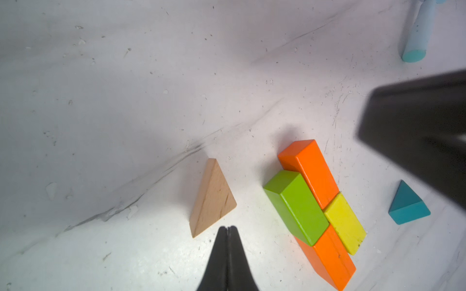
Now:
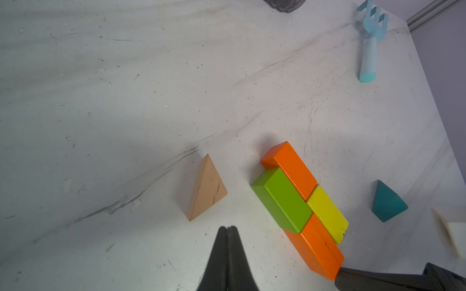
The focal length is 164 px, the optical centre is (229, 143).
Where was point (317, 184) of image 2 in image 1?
[338, 192]
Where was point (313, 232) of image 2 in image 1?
[327, 244]
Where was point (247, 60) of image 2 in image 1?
[268, 29]
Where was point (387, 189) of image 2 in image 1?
[409, 191]
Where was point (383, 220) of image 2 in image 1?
[398, 223]
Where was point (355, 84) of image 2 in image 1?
[396, 65]
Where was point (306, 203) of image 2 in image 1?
[324, 213]
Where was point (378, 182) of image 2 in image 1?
[401, 182]
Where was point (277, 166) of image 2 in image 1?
[297, 170]
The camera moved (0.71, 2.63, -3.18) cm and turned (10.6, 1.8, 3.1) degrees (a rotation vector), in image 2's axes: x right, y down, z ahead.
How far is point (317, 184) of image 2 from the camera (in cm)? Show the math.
Match in image 1: (338, 192)
Lens distortion: small
With the camera's turn undone = (338, 192) rotated by (-10.6, -1.8, -3.1) degrees = (342, 220)
Shift in y = 220 − 184 = 36 px
Pixels from centre = 220 − 143 = 77 px
Depth = (focal length × move down − pixels from centre × move ahead) ÷ shift = (164 × 2.63 − 77 × (-3.18)) ÷ 36 = (431.32 − (-244.86)) ÷ 36 = 676.18 ÷ 36 = 18.8 cm
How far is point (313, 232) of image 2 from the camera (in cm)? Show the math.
Match in image 1: (327, 244)
Lens distortion: small, but non-square pixels can throw off triangulation
Depth ≈ 17.5 cm
